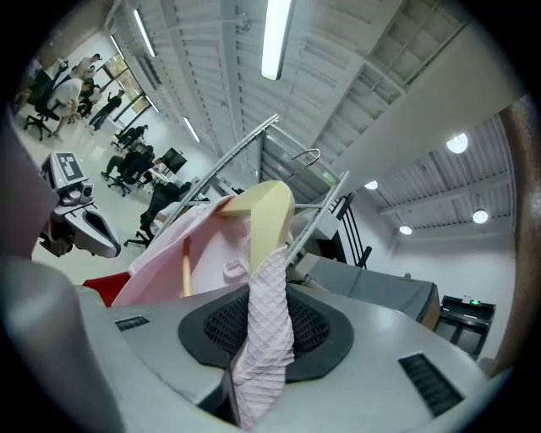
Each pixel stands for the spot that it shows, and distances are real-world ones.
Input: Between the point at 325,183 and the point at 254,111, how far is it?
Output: 2.2 meters.
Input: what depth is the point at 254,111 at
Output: 2.0 meters.
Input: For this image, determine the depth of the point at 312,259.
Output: 2.6 meters.
